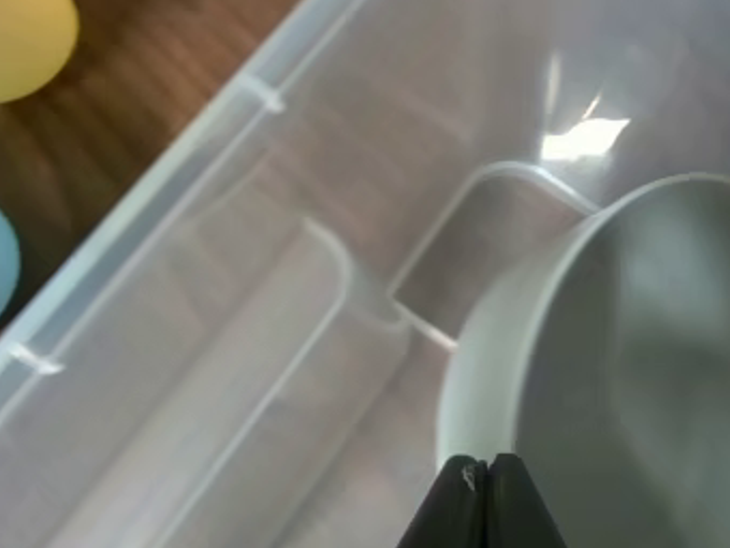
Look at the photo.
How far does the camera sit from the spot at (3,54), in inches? Its depth is about 10 inches.
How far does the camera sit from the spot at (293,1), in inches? Its depth is about 11 inches.
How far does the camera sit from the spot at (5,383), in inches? Its depth is about 4 inches.
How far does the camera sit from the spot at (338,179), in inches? Its depth is about 6 inches.
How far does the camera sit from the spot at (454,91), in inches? Its depth is about 7 inches.
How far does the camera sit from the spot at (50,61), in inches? Its depth is about 10 inches.
